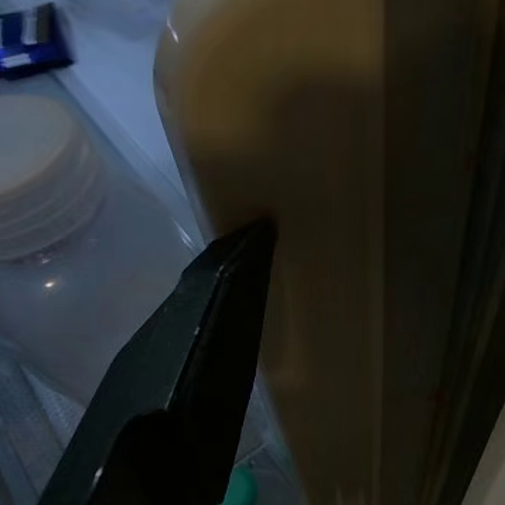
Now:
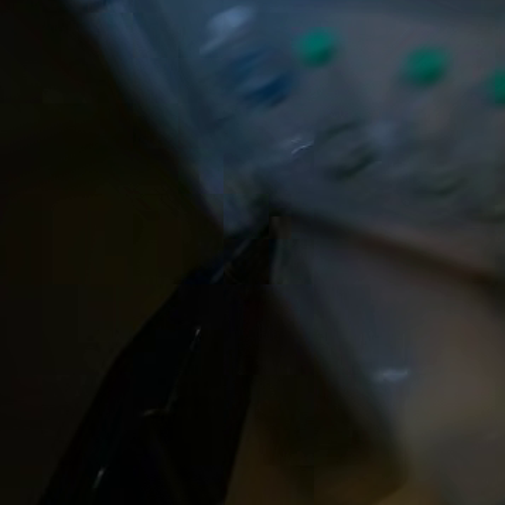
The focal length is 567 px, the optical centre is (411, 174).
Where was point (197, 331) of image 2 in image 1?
on the gripper
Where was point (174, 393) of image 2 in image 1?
on the gripper
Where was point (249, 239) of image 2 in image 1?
on the gripper
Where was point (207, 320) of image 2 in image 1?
on the gripper
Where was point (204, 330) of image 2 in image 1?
on the gripper
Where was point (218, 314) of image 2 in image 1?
on the gripper
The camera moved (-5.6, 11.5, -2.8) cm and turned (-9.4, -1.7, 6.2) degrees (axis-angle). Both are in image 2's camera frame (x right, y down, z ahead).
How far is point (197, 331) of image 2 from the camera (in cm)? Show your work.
Match in image 1: it moves with the camera, so can't triangulate
Depth by eye ≈ 7.7 cm
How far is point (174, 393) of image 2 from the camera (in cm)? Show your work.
Match in image 1: it moves with the camera, so can't triangulate
Depth by eye ≈ 6.9 cm
